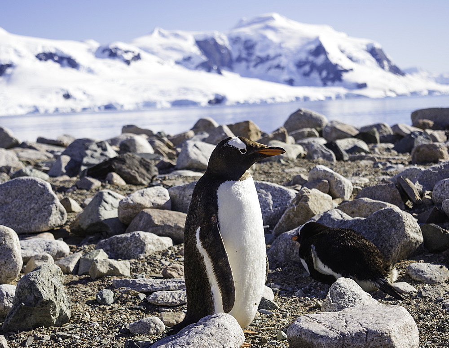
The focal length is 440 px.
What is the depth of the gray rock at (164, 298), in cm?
376.4
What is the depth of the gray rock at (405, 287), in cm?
370.5
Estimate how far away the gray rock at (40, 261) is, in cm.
468.0
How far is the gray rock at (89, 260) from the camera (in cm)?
460.5
